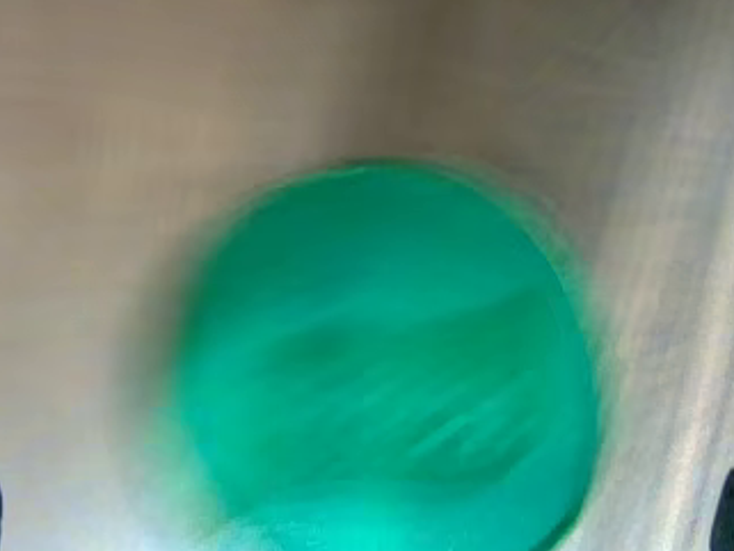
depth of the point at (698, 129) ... 171 millimetres
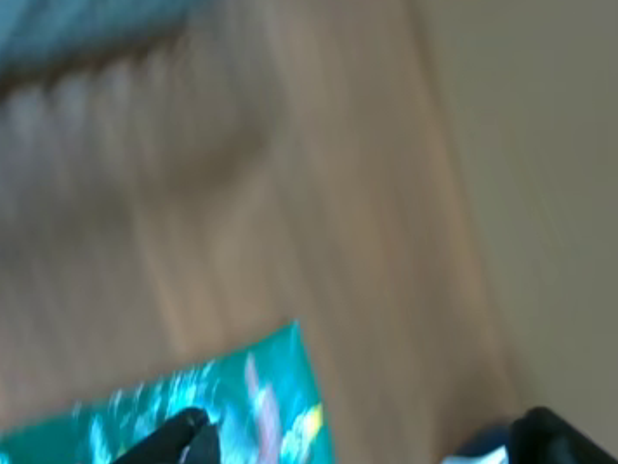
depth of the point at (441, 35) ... 645 millimetres
